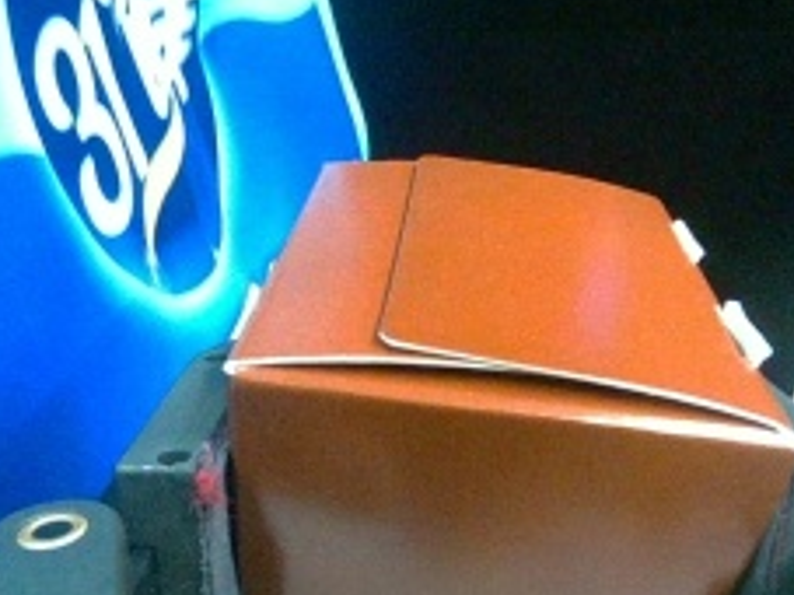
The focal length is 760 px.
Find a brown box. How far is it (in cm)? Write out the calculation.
Location: (519, 442)
Edge pixels: (239, 474), (788, 474)
Apparent size = 788 - 239 = 549 px
True size ~ 5.5 cm
Distance = focal length * true size / apparent size = 760 * 5.5 / 549 = 7.6 cm
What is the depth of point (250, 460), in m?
0.076
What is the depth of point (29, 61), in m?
0.090
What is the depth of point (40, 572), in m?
0.064
